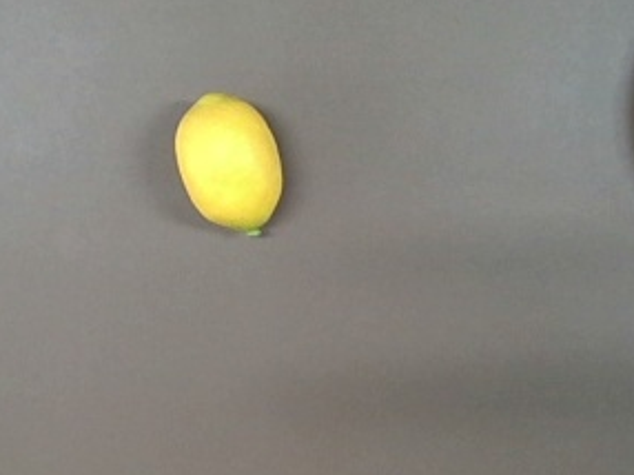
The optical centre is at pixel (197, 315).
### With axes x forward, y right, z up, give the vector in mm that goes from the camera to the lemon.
[513, 18, 98]

